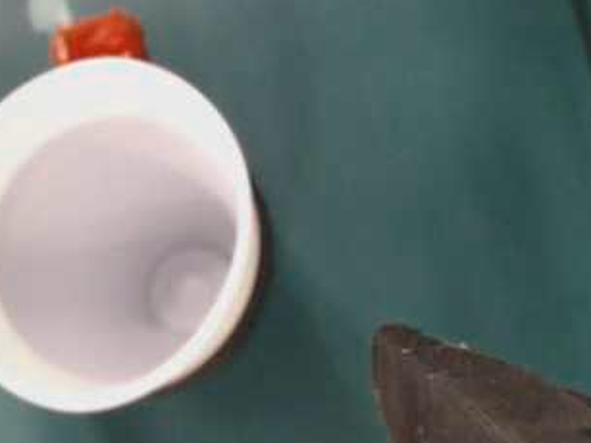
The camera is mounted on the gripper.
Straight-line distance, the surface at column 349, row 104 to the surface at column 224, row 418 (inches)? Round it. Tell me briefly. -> 4 inches or so.
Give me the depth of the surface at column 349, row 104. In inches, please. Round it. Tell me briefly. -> Somewhere near 15 inches.
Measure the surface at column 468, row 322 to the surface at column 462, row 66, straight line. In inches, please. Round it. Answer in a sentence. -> The distance is about 3 inches.
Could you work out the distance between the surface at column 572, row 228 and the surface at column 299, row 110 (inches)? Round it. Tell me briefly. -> Roughly 3 inches in a straight line.
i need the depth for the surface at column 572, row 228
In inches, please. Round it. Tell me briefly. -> About 14 inches.
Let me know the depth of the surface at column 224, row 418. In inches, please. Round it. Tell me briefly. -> 14 inches from the camera.
